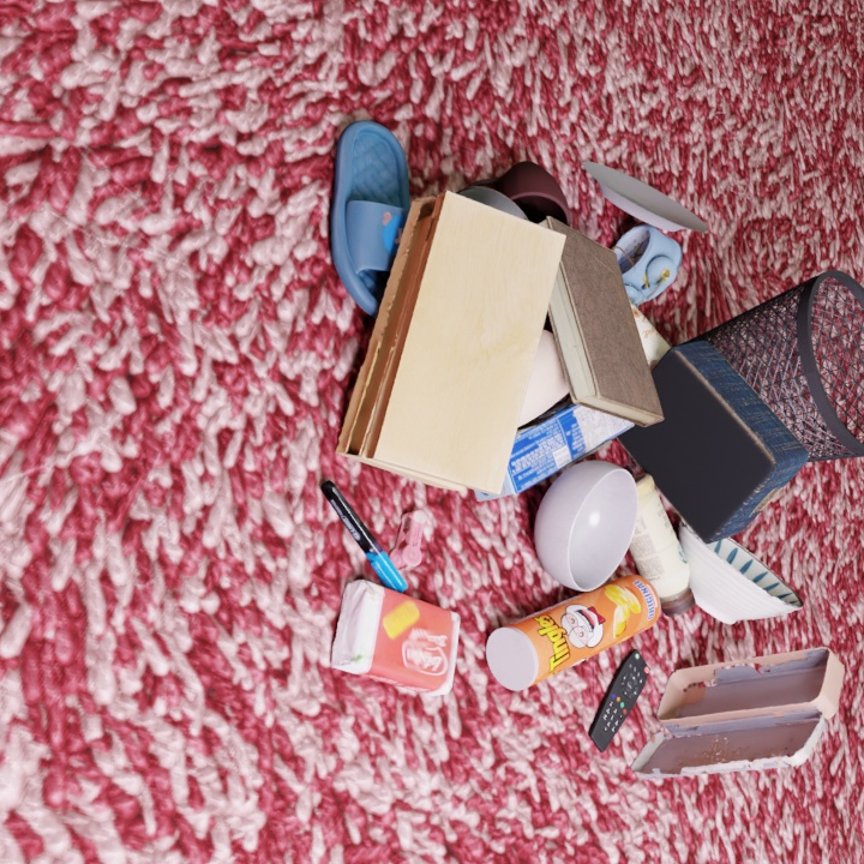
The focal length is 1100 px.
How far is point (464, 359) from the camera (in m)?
0.935
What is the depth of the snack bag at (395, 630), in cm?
96.7
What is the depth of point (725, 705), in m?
1.125
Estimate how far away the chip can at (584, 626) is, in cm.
112.2
